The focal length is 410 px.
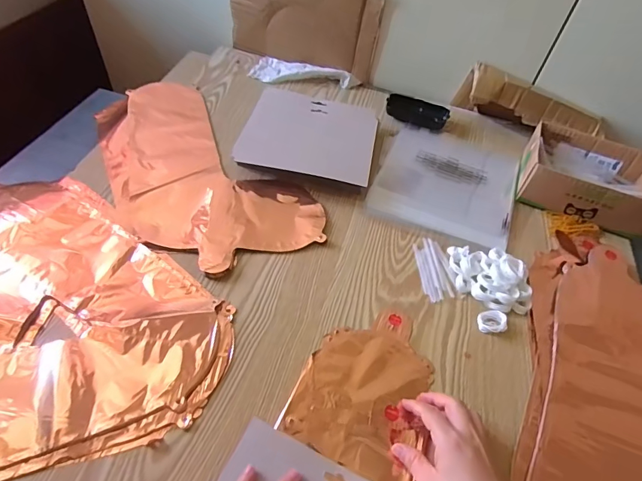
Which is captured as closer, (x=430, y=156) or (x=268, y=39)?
(x=430, y=156)

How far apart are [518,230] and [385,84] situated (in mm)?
391

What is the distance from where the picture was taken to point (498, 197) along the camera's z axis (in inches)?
24.65

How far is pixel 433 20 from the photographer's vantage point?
0.712m

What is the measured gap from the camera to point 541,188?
60.4 cm

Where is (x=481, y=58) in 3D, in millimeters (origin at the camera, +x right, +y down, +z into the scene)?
(286, -323, 734)

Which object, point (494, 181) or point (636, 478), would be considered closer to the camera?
point (636, 478)

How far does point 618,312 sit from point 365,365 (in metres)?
0.327

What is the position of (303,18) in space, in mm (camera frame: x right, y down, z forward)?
(-32, -414, 769)

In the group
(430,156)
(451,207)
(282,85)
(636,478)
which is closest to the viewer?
(636,478)

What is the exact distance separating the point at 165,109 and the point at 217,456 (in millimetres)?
544

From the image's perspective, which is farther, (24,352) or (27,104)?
(27,104)

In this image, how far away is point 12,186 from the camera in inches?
22.07

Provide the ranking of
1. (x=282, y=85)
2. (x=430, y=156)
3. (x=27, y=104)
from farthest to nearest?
(x=27, y=104), (x=282, y=85), (x=430, y=156)

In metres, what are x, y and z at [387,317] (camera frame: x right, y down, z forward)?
(0.079, 0.092, 0.487)

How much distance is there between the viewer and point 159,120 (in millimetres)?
667

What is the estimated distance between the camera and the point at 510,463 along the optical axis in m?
0.399

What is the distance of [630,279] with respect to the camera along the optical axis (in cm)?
53.6

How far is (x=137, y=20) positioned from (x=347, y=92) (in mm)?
637

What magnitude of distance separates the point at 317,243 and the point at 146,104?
1.316 ft

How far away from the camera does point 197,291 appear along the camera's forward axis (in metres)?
0.481

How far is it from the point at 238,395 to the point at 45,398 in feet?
0.594

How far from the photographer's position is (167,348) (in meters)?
0.432
